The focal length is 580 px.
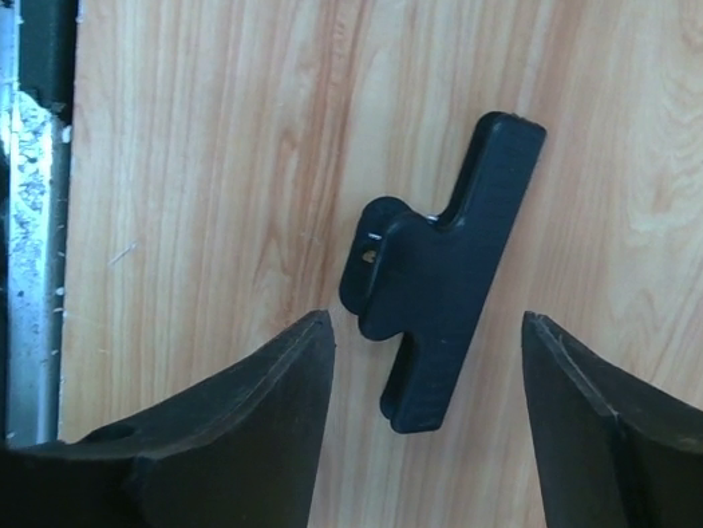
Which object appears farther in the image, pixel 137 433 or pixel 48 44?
pixel 48 44

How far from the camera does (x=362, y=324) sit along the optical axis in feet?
0.513

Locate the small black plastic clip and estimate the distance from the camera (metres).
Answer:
(442, 290), 0.166 metres

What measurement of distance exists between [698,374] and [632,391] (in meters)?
0.135

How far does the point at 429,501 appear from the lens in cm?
20.0

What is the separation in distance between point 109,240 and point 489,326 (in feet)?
0.373

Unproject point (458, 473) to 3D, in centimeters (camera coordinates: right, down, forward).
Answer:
(3.8, 7.3, 19.7)

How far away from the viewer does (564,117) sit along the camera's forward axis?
16.3 centimetres

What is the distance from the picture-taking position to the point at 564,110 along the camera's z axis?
0.163 m

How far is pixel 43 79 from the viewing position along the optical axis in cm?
15.2

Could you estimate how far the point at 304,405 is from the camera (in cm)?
12.0

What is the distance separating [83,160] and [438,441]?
0.136 meters

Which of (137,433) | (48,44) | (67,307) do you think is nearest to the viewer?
(137,433)

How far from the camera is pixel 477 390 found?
0.188 meters

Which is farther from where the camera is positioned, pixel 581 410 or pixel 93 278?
pixel 93 278

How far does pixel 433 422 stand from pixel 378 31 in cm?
11.9

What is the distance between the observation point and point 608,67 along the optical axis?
0.159 metres

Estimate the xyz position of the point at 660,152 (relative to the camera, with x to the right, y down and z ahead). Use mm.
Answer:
(97, -35, 168)
